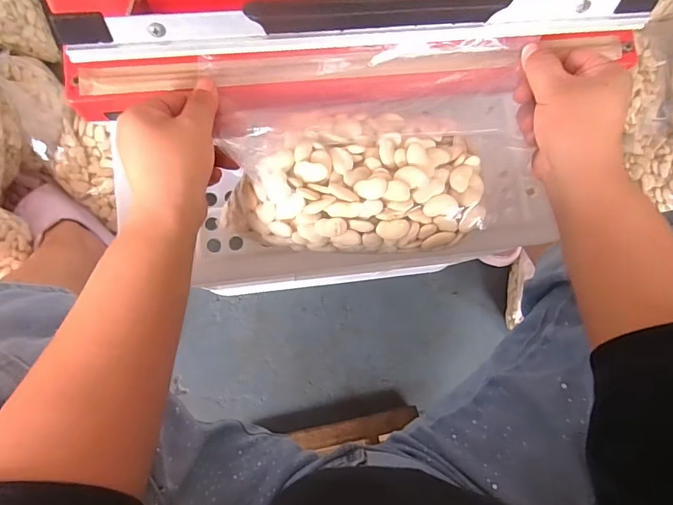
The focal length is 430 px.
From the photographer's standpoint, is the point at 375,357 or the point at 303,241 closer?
the point at 303,241

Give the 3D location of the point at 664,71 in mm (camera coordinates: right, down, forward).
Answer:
(481, -265, 634)

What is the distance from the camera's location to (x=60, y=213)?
0.580 metres

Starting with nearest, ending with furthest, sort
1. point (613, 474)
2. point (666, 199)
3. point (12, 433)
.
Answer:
point (12, 433) → point (613, 474) → point (666, 199)

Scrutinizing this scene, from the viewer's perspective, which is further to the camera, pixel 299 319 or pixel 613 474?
pixel 299 319

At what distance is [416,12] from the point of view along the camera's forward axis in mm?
274

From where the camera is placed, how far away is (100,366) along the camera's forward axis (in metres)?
0.225

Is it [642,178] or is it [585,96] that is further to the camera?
[642,178]

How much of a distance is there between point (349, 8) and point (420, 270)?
0.429 metres

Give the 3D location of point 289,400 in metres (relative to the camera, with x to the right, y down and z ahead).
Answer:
(-0.072, 0.223, 0.649)

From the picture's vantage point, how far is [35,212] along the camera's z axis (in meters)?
0.570

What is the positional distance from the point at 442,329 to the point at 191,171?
0.536 metres

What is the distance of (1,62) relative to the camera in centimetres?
58.1

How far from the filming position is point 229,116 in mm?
300

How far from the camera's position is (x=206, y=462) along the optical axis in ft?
1.188

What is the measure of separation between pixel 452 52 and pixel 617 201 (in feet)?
0.515

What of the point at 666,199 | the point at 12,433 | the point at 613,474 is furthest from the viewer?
the point at 666,199

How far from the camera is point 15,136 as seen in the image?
567 mm

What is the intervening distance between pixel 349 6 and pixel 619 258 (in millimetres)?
231

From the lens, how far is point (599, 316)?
0.284 meters

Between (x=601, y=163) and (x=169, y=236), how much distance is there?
26.9cm

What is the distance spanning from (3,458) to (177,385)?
443mm

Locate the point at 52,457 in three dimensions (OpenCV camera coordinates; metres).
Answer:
(-0.139, 0.100, 0.208)
